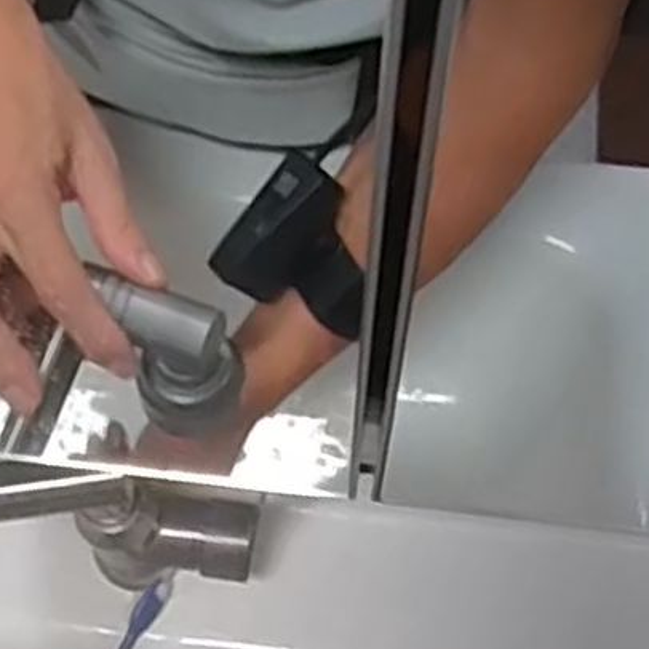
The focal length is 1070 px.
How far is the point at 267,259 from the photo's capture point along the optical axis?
1.707 ft

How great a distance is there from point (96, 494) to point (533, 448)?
314 mm

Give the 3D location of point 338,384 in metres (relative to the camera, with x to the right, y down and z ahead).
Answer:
(0.009, 0.042, 0.735)

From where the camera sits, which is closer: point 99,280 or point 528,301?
point 99,280

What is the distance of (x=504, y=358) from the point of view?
0.692 meters

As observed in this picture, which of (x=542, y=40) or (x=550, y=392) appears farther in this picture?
(x=550, y=392)

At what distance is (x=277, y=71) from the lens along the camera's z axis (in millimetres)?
584

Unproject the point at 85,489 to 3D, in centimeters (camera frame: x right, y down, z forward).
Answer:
(-10.3, 7.2, 46.1)

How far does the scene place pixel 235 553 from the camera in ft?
1.714

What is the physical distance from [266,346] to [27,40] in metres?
0.180

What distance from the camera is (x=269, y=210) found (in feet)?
1.704

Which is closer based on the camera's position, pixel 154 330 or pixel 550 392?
pixel 154 330

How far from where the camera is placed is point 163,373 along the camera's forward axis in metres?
0.464

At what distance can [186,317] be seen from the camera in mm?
439

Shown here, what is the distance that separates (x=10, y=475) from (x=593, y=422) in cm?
35.4

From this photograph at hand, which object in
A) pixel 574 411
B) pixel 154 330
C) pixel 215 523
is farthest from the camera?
pixel 574 411

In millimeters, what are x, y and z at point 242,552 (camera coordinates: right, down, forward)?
(-41, 113, 523)

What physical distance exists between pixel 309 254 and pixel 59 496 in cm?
16.7

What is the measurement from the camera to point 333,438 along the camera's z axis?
729mm

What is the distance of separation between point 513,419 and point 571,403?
0.043 metres

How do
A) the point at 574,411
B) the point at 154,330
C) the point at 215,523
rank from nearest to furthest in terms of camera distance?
1. the point at 154,330
2. the point at 215,523
3. the point at 574,411

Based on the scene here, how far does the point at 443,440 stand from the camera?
2.341 feet

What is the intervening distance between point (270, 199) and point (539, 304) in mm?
231
